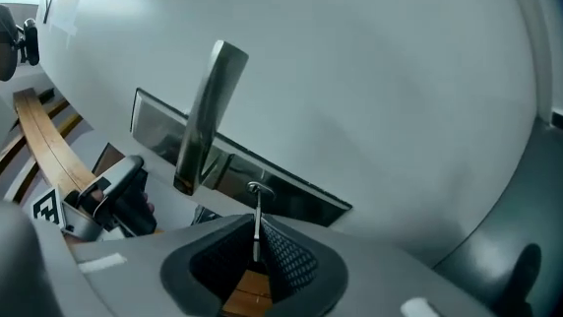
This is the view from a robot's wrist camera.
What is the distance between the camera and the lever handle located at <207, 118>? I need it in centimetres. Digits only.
9.6

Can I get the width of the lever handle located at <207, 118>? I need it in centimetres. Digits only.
2.2

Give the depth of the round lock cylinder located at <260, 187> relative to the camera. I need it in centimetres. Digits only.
18.1

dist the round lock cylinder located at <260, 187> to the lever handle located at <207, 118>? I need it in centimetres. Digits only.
11.6

